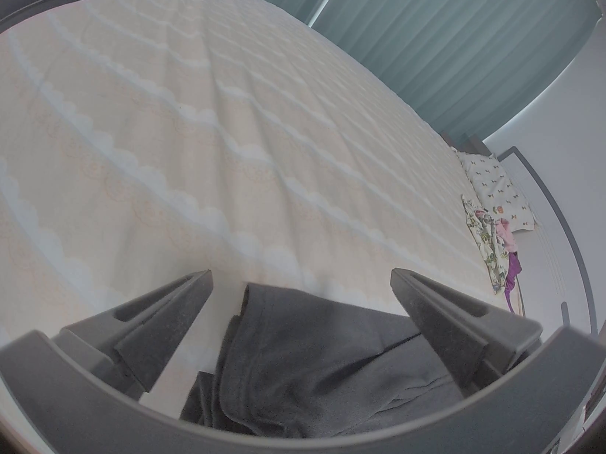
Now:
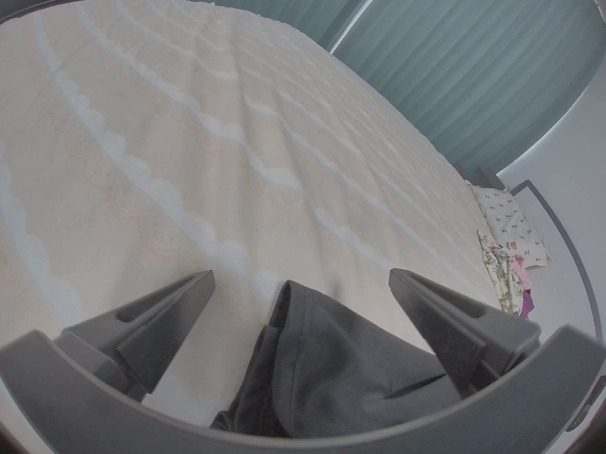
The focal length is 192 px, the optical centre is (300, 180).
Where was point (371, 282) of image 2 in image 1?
[341, 240]
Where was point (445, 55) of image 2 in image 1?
[428, 23]
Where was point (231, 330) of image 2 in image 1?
[215, 281]
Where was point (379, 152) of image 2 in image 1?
[355, 123]
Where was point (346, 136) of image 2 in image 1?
[319, 109]
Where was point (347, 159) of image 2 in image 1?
[319, 131]
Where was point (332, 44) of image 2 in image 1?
[312, 15]
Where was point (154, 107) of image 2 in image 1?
[135, 103]
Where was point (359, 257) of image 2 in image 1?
[329, 219]
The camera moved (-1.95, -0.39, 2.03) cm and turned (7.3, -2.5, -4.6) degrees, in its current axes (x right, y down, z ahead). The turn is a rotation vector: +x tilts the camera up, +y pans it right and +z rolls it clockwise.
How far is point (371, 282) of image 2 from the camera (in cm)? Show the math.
In image 1: (341, 240)
Lens distortion: too large to triangulate
Estimated depth ≈ 14.9 cm
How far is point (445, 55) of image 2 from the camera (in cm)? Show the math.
In image 1: (428, 23)
Lens distortion: too large to triangulate
Estimated depth ≈ 98.4 cm
